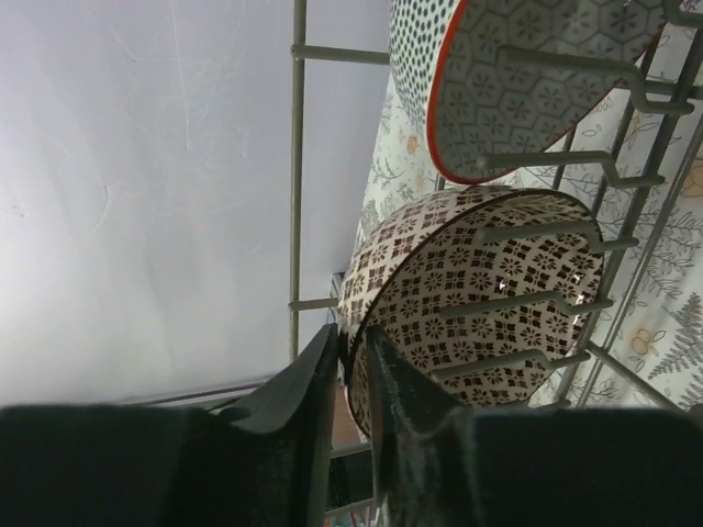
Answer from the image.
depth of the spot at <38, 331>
63.0 cm
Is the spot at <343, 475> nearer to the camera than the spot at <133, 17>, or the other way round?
the spot at <133, 17>
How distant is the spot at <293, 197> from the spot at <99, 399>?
77.9 cm
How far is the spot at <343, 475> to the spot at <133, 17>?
53.1 cm
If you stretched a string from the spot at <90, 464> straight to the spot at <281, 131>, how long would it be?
53.0 cm
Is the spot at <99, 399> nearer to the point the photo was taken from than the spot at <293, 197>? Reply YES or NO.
NO
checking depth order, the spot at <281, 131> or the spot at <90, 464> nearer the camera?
the spot at <90, 464>
